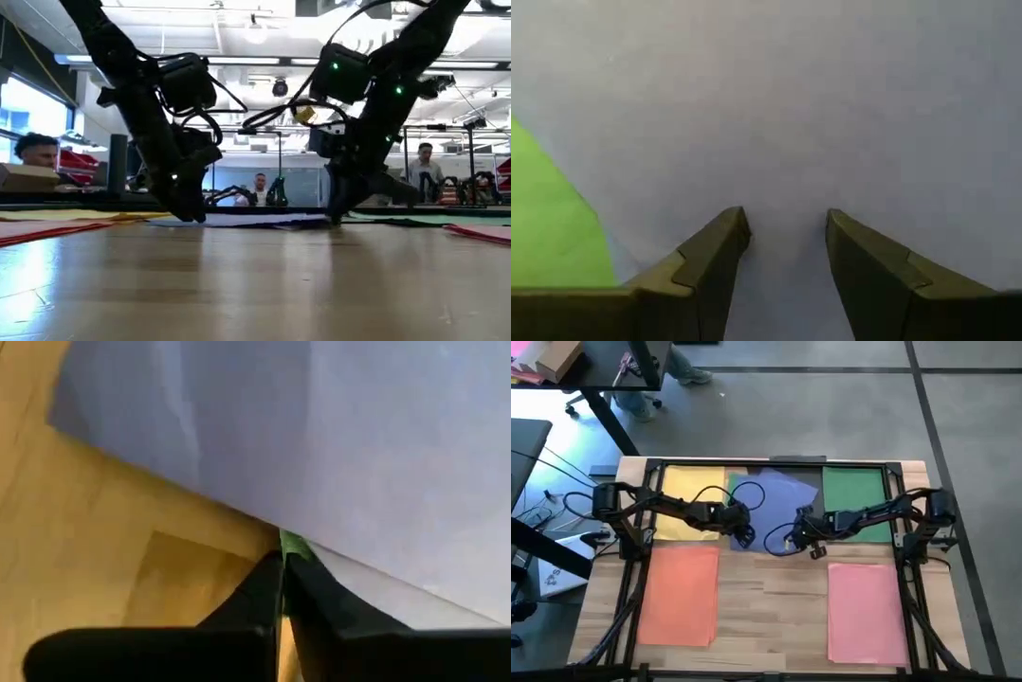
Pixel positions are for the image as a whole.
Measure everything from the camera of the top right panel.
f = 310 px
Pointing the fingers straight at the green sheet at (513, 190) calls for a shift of 3.6 inches to the left and 0.6 inches up.
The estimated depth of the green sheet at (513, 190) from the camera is 4.0 inches.
